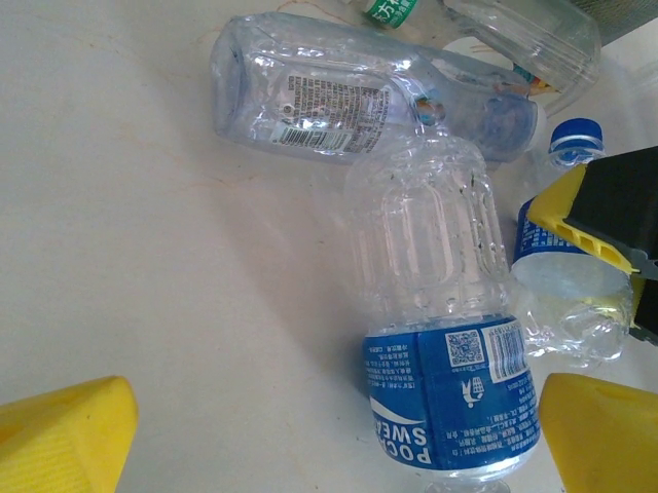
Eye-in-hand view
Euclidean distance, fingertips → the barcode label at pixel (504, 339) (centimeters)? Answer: 7.7
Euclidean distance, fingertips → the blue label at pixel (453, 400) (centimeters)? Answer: 5.9
